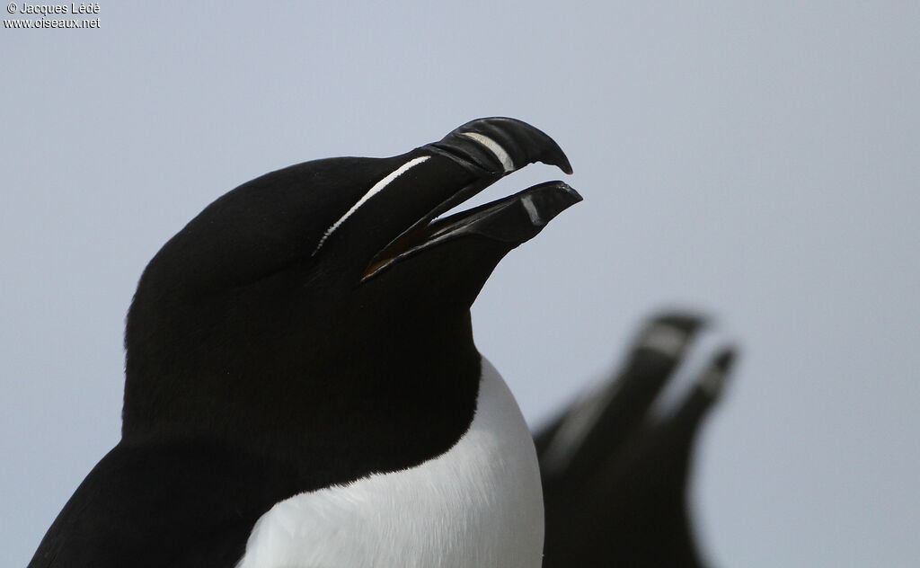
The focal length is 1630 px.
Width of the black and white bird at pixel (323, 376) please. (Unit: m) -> 0.102 metres
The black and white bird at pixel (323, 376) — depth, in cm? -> 35.3 centimetres
